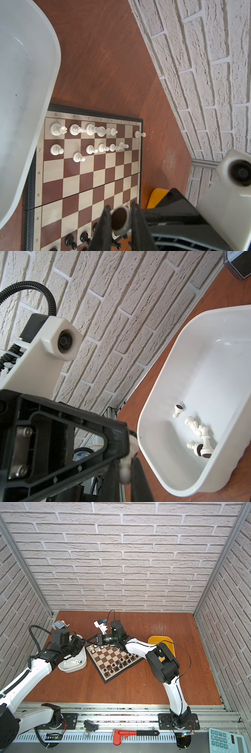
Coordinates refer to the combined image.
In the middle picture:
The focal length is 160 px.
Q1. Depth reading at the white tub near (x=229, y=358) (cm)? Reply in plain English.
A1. The distance from the camera to the white tub near (x=229, y=358) is 27.4 cm.

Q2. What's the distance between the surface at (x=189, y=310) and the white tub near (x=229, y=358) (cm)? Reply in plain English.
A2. The distance of the surface at (x=189, y=310) from the white tub near (x=229, y=358) is about 26.8 cm.

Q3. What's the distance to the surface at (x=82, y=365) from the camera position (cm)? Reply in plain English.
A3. The range from the camera to the surface at (x=82, y=365) is 54.3 cm.

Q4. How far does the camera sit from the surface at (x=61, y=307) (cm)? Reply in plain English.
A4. The surface at (x=61, y=307) has a depth from the camera of 44.2 cm.

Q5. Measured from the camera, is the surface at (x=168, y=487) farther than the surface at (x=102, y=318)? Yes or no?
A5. no

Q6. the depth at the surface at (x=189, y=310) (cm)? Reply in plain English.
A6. The surface at (x=189, y=310) appears at a camera distance of 49.0 cm.

